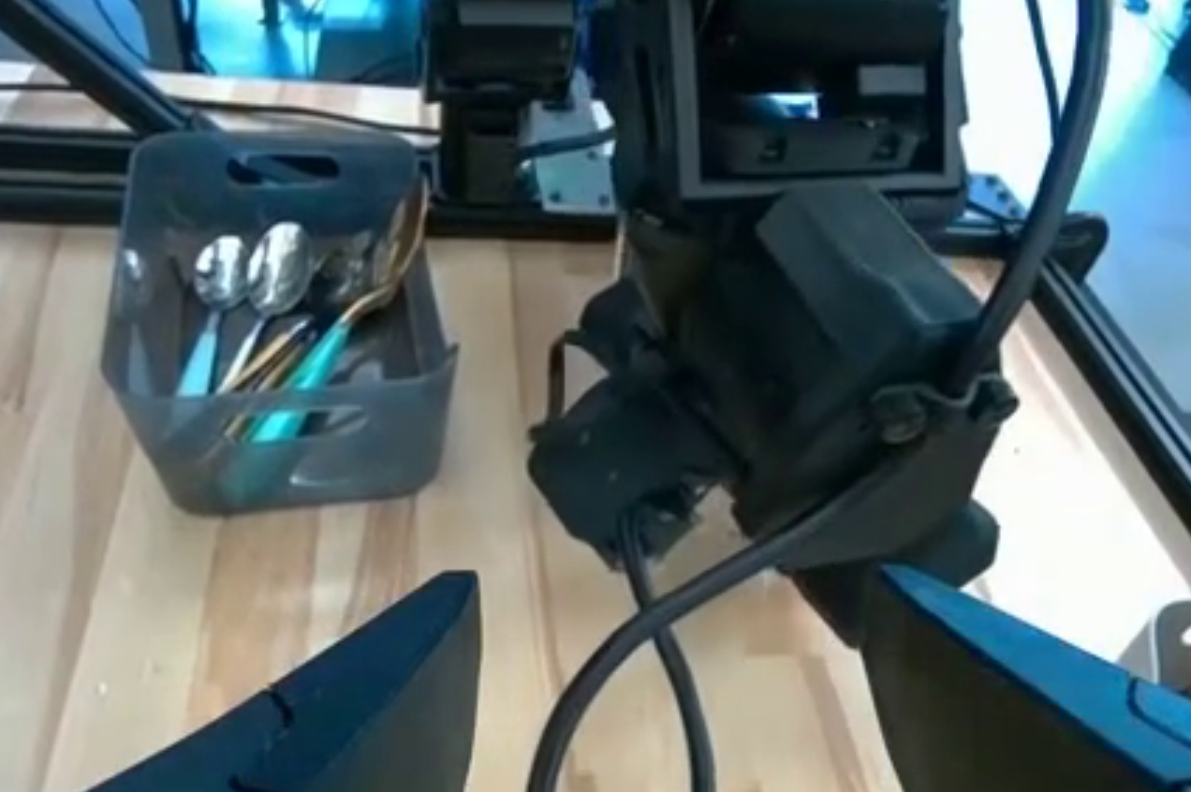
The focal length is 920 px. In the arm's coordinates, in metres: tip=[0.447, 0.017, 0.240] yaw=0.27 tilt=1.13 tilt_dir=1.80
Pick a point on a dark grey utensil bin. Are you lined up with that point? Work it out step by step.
Dark grey utensil bin: pixel (363, 456)
Going straight down, the gripper lands: below the picture
Error right in the picture ≈ -0.097 m
Error up in the picture ≈ 0.215 m
Picture right, in the arm's axes = (cos(yaw), sin(yaw)) = (cos(0.27), sin(0.27)) = (0.964, 0.267)
Picture up, in the arm's axes = (-sin(yaw), cos(yaw)) = (-0.267, 0.964)
Move = error right × picture right + error up × picture up = -0.097 × (0.964, 0.267) + 0.215 × (-0.267, 0.964) = (-0.151, 0.181) m
Target = tip + move = (0.447, 0.017) + (-0.151, 0.181) = (0.296, 0.198) m
Length of the move = √((-0.151)² + 0.181²) = 0.236 m
Lined up (within 0.02 m)? 0.236 ≥ 0.02, so no
